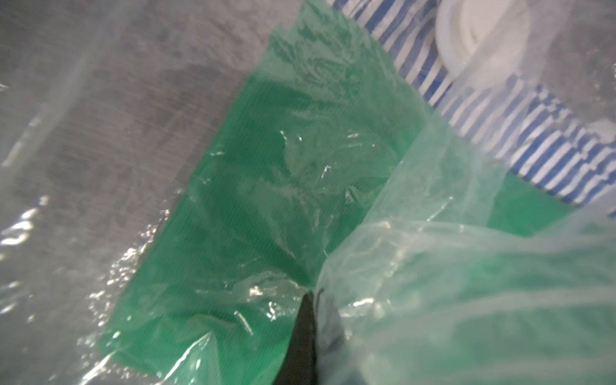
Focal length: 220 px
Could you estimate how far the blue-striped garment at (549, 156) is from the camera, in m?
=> 0.13
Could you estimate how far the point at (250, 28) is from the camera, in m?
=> 0.11
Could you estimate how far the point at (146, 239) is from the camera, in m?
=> 0.11
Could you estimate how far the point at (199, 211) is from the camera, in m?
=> 0.11
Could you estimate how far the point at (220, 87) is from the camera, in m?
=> 0.11
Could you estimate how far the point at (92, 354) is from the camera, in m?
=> 0.11
